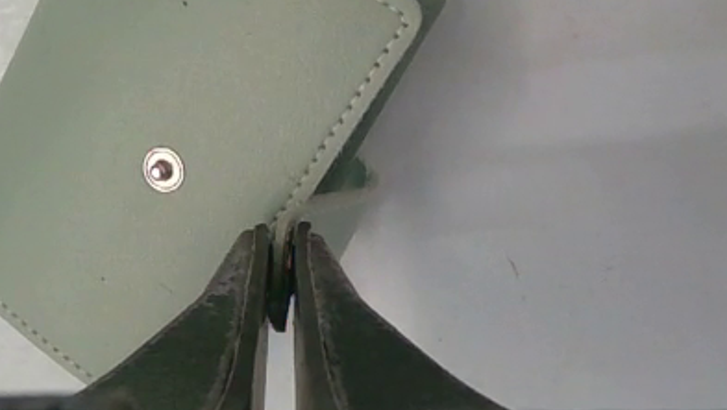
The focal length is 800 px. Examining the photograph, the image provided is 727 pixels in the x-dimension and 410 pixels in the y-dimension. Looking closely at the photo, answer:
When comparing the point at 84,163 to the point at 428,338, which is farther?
the point at 428,338

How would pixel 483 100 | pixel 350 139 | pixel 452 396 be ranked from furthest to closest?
pixel 483 100 → pixel 350 139 → pixel 452 396

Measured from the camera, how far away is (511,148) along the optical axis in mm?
184

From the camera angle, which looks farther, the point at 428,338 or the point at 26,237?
the point at 428,338

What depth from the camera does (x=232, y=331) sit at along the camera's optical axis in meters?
0.095

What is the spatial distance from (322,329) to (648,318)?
4.88 inches

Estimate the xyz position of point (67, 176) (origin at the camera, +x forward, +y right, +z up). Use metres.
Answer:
(0.157, -0.060, 0.006)

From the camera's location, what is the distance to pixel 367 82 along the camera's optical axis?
0.138m

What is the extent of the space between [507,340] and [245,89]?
9.6 cm

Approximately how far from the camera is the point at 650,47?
0.581ft

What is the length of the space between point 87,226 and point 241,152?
0.126ft

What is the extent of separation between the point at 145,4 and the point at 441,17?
0.065 m

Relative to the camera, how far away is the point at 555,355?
0.200 m

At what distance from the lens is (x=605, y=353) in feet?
0.656

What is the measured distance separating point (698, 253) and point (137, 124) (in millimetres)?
130

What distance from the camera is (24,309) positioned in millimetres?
168

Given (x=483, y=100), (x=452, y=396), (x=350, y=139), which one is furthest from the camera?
(x=483, y=100)

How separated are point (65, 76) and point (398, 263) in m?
0.088

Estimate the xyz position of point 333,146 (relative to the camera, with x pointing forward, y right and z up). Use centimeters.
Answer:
(14.2, -0.6, 1.1)

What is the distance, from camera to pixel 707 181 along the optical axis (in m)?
0.186

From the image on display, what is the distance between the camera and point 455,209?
189 millimetres

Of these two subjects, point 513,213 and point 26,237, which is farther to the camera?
point 513,213

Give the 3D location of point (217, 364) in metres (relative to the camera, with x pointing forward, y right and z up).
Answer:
(0.085, -0.016, -0.017)
